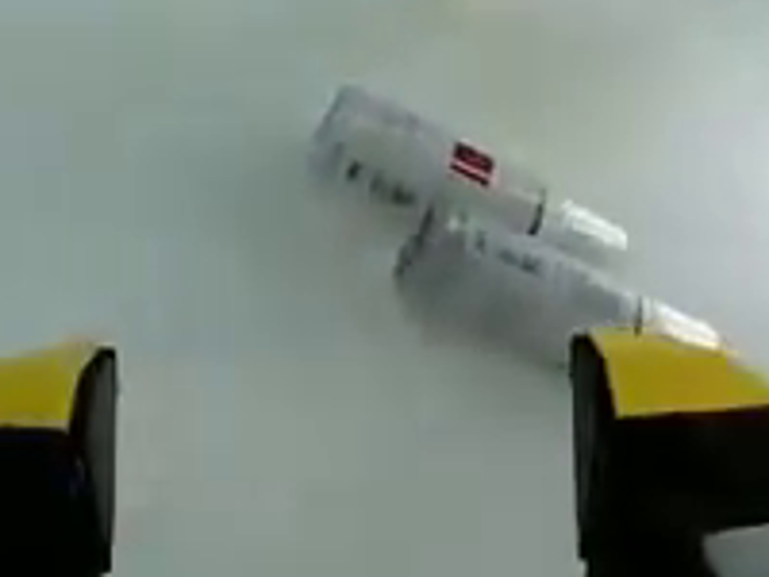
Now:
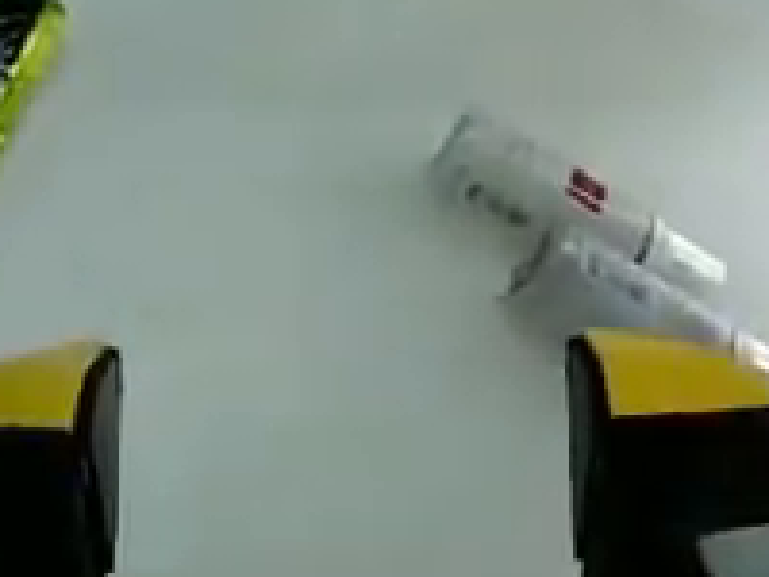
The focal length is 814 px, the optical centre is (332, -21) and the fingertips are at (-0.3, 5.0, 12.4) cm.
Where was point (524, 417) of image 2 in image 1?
[421, 396]
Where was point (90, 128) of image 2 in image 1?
out of view
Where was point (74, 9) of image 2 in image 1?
out of view
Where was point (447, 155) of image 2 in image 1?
[324, 134]
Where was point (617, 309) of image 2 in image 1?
[510, 284]
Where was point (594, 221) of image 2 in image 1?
[481, 195]
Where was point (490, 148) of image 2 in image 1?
[368, 124]
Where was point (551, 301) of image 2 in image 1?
[447, 280]
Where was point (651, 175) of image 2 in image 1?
[539, 144]
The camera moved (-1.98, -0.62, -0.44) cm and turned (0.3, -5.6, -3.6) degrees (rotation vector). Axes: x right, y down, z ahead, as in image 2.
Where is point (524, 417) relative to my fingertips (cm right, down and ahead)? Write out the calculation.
Match in image 1: (421, 396)
Lens distortion: too large to triangulate
Depth ≈ 22.2 cm
Right of the camera ≈ 6.0 cm
Down from the camera ≈ 13.6 cm
From the fingertips = (right, down, depth) - fingertips = (6.0, 13.6, 22.2) - (-0.3, 5.0, 12.4) = (6.3, 8.6, 9.8) cm
Is that point where the fingertips would close? no
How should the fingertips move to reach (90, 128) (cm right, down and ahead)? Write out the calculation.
Match in image 1: out of view, so can't triangulate
Depth ≈ 24.8 cm
Right of the camera ≈ -7.7 cm
Down from the camera ≈ 4.8 cm
From the fingertips = (right, down, depth) - fingertips = (-7.7, 4.8, 24.8) - (-0.3, 5.0, 12.4) = (-7.4, -0.2, 12.4) cm
Is that point where the fingertips would close? no
